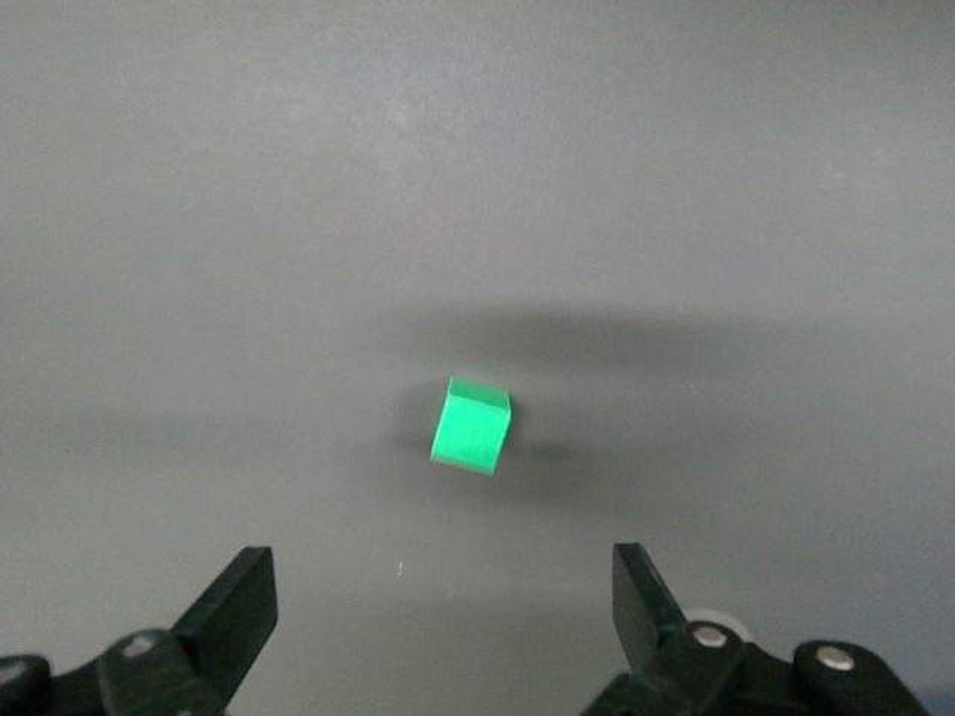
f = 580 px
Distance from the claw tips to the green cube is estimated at 13.6 cm.
